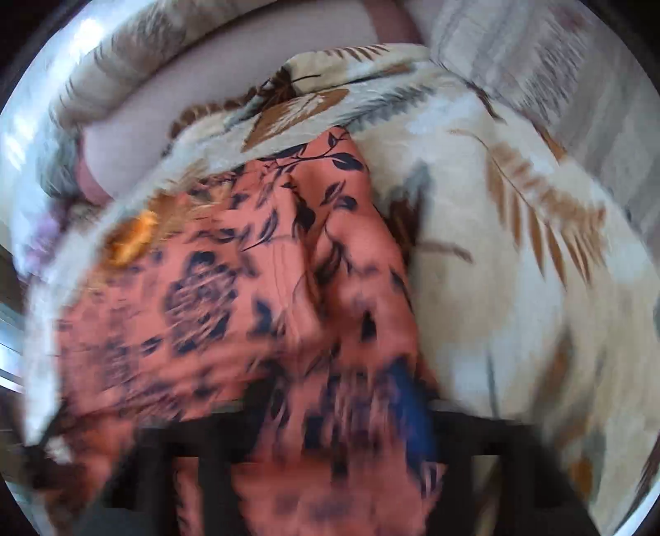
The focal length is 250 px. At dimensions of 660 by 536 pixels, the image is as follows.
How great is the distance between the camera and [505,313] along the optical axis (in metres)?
0.131

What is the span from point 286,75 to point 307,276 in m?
0.306

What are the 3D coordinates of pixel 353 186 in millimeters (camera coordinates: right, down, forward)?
(14, -75, 172)

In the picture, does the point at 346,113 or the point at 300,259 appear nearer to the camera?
the point at 300,259

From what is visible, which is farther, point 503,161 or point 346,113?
point 346,113

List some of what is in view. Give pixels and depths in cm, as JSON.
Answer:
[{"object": "garment", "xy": [247, 288], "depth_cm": 16.6}]

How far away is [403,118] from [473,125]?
3.00 inches

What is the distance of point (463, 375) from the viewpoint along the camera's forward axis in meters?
0.126

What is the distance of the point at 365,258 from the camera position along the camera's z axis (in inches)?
5.79

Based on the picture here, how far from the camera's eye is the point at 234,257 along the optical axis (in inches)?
7.07

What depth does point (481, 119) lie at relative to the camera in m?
0.189

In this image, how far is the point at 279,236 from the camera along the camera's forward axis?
0.567ft

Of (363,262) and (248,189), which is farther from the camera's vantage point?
(248,189)

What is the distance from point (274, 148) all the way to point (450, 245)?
0.719 feet

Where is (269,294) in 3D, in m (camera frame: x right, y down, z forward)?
(-0.042, 0.003, 0.159)

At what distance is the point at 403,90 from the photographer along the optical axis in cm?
24.8

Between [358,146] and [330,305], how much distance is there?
0.164m

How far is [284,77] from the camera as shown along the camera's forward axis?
0.828ft
